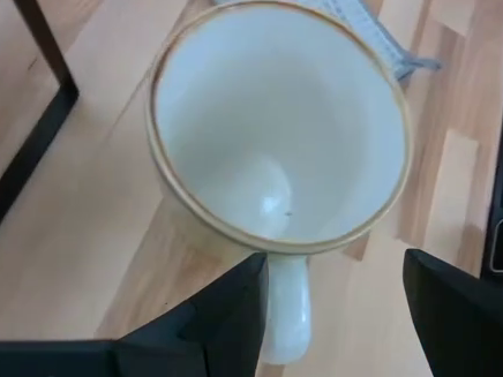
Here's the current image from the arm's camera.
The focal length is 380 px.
Prompt: Straight-line distance, gripper fingertips to the white mug? Give it in cm.
Response: 11.5 cm

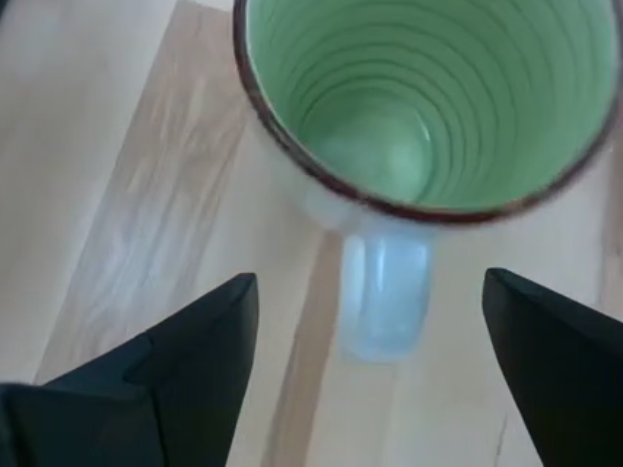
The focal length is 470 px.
Prompt: Straight-line distance, gripper fingertips to the green mug? Give it in cm.
Response: 9.6 cm

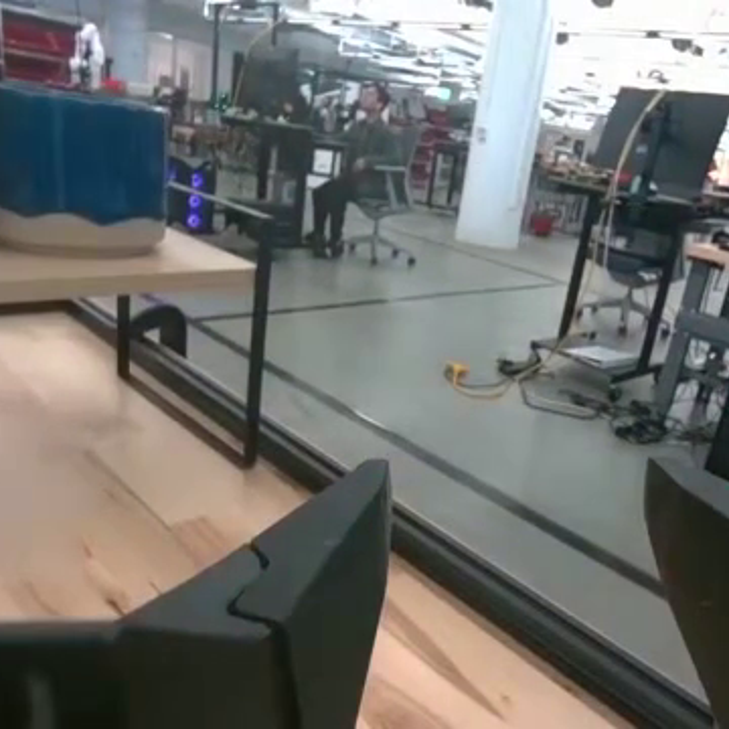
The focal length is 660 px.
Prompt: Straight-line distance, gripper fingertips to the dark blue mug? Give it in cm.
Response: 35.7 cm

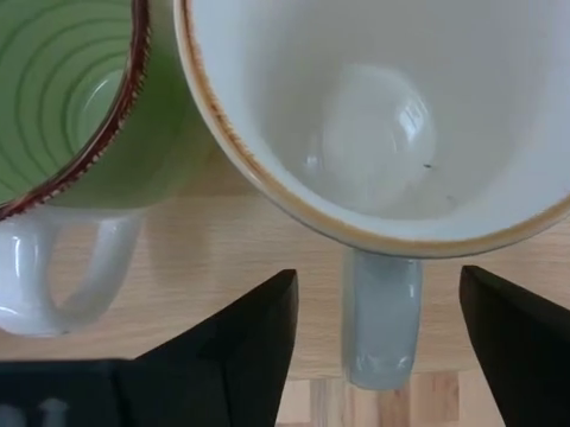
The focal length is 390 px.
Prompt: Straight-line distance, gripper fingertips to the green mug? Give it in cm.
Response: 14.3 cm

